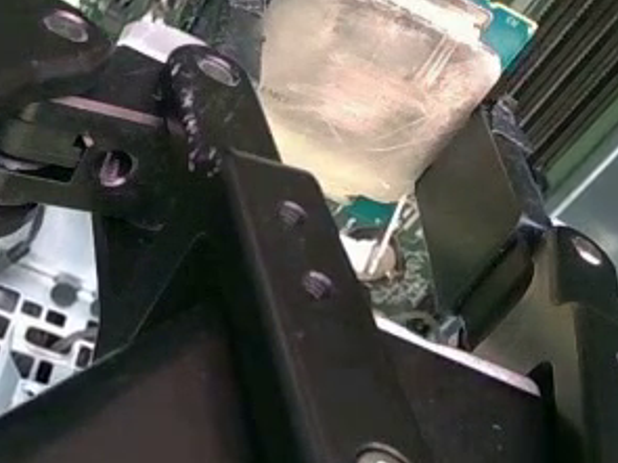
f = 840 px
Measured from the camera, the farther of the spot at (298, 49) and the spot at (256, 426) is the spot at (298, 49).
Measured point to point, the spot at (250, 409) and the spot at (453, 325) are 6.6 cm apart.
The spot at (453, 325) sits 13.2 cm from the camera.
In this image, the depth of the spot at (241, 78) is roughly 11.4 cm.
The distance of the spot at (401, 449) from the spot at (241, 78) is about 6.2 cm.
The spot at (401, 449) sits 6.8 cm from the camera.
The distance between the camera and the spot at (250, 409) comes out to 7.2 cm.
